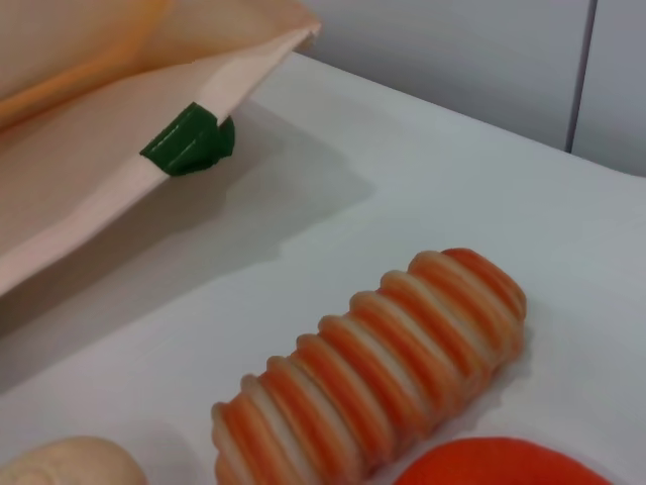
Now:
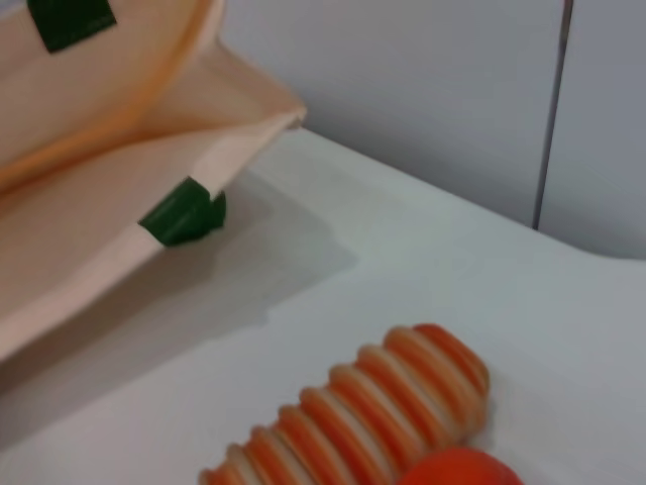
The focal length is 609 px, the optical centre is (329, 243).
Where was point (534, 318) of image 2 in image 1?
[571, 244]
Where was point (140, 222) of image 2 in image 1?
[143, 153]
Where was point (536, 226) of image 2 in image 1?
[569, 150]
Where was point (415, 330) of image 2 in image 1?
[445, 255]
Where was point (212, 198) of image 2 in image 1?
[219, 123]
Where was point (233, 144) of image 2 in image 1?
[239, 63]
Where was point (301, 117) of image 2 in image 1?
[315, 33]
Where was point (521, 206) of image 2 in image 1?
[551, 131]
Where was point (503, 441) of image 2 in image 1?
[541, 370]
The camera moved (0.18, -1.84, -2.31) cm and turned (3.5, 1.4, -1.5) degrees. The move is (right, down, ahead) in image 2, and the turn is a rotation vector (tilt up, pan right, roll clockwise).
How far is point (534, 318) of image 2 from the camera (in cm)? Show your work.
Same point in image 1: (571, 244)
Lens distortion: small
With the camera's turn undone = (571, 244) rotated by (-3.5, -1.4, 1.5) degrees = (554, 287)
Parallax in y = 287 - 318 = -31 px
Pixels from centre = 287 - 243 = 44 px
Depth = (focal length · move down - pixels from centre · move ahead) / parallax = (609 · (-1.84) - 44 · (-2.31)) / (-31) = (-1120.56 - (-101.64)) / (-31) = -1018.92 / (-31) = 32.9 cm
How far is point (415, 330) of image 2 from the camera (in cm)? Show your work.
Same point in image 1: (445, 255)
Lens distortion: small
With the camera's turn undone = (445, 255) rotated by (-3.5, -1.4, 1.5) degrees = (429, 295)
Parallax in y = 295 - 330 = -35 px
Pixels from centre = 295 - 243 = 52 px
Depth = (focal length · move down - pixels from centre · move ahead) / parallax = (609 · (-1.84) - 52 · (-2.31)) / (-35) = (-1120.56 - (-120.12)) / (-35) = -1000.44 / (-35) = 28.6 cm
